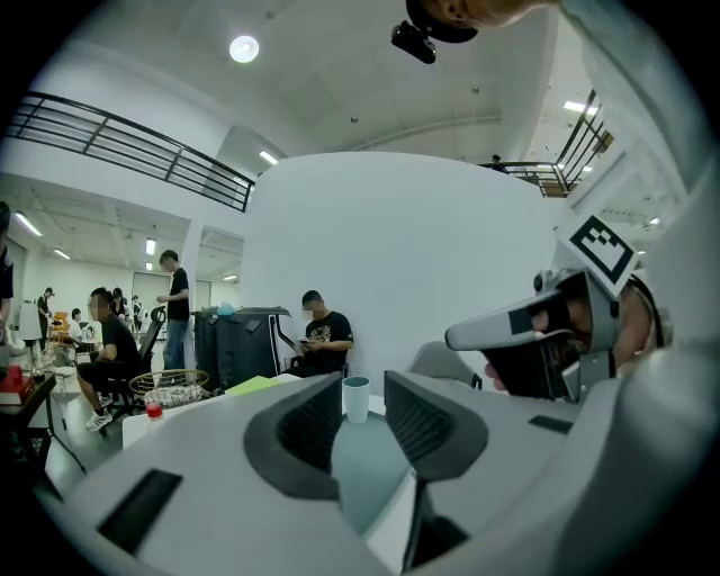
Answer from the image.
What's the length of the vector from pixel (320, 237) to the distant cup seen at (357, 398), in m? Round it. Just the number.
1.7
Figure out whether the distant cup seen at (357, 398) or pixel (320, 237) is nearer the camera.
distant cup seen at (357, 398)
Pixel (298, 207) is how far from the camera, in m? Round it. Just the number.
2.0
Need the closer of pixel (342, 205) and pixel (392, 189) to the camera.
pixel (392, 189)
